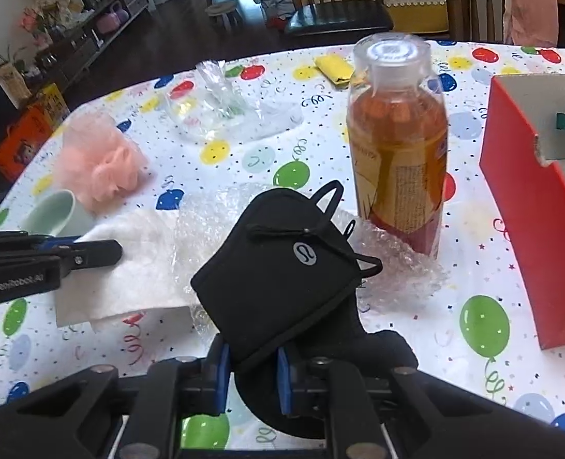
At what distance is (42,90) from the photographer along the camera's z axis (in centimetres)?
210.0

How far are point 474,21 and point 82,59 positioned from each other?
2.957 m

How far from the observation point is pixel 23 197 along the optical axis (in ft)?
1.768

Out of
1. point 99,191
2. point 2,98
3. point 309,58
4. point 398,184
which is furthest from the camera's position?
point 2,98

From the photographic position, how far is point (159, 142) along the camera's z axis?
51.6cm

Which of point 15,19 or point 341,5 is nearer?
point 341,5

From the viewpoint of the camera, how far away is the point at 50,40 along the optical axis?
2470 mm

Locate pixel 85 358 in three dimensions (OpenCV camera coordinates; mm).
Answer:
(-187, 122, 320)

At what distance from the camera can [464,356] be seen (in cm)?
25.0

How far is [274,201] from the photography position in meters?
0.175

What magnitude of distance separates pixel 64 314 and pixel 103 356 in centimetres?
10.8

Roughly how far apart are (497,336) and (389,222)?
124 mm

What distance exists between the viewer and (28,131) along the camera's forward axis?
1983 millimetres

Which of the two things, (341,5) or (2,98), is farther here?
(2,98)

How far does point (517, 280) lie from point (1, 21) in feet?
10.918

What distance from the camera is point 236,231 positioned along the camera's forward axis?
0.166m

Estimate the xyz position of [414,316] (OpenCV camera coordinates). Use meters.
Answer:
(0.102, 0.065, 0.280)

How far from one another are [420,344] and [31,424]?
26.2 cm

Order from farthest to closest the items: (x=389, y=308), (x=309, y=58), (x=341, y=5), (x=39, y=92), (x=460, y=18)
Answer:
(x=39, y=92) → (x=341, y=5) → (x=460, y=18) → (x=309, y=58) → (x=389, y=308)

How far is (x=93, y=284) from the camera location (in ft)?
0.778

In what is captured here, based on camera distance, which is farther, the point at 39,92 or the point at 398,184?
the point at 39,92

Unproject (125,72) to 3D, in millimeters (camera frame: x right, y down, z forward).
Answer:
(-1206, -1251, 2679)

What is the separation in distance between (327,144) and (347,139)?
0.075 feet
